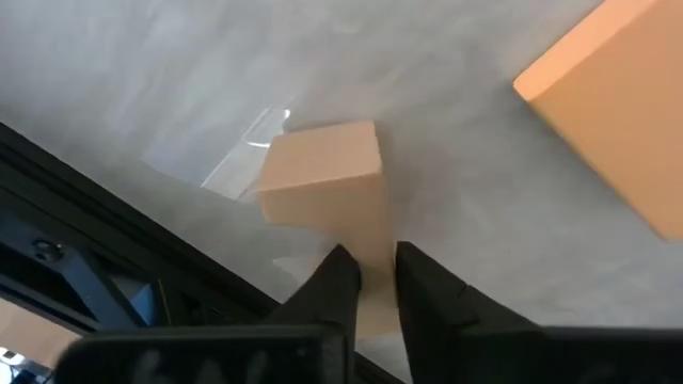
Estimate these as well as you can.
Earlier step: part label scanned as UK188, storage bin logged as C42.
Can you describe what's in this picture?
A black two-fingered gripper is around a tan block on a grey surface, with a larger orange-tan block to the right, some clear tape on the surface, and a black frame at the lower left.
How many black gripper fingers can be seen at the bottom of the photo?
There are two black gripper fingers.
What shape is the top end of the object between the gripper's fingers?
Its top end is a flat-faced, four-sided block shape with straight edges.
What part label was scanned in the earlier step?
UK188
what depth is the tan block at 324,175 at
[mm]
Judging by eye, the tan block at 324,175 is 86 millimetres from the camera.
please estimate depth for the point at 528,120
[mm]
The point at 528,120 appears at a camera distance of 102 millimetres.
